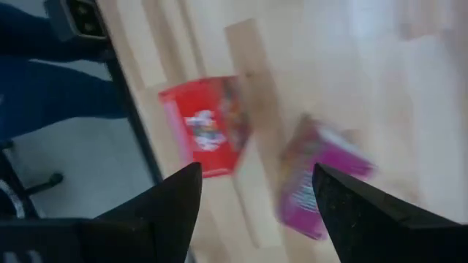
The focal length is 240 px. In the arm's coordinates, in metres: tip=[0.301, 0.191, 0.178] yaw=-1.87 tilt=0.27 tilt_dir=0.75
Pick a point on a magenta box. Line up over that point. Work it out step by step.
Magenta box: pixel (305, 191)
Where the gripper would land: (281, 114)
Gap right in the image ≈ 0.025 m
Gap up in the image ≈ -0.039 m
Image right, in the arm's axes = (cos(yaw), sin(yaw)) = (cos(-1.87), sin(-1.87)) = (-0.295, -0.956)
Image up, in the arm's axes = (-sin(yaw), cos(yaw)) = (0.956, -0.295)
Move = gap right × image right + gap up × image up = 0.025 × (-0.295, -0.956) + (-0.039) × (0.956, -0.295) = (-0.045, -0.012) m
Goal = tip + move = (0.301, 0.191) + (-0.045, -0.012) = (0.256, 0.179) m
Distance to move = √((-0.045)² + (-0.012)²) = 0.047 m
Lined up already (within 0.02 m)? 0.047 ≥ 0.02, so no
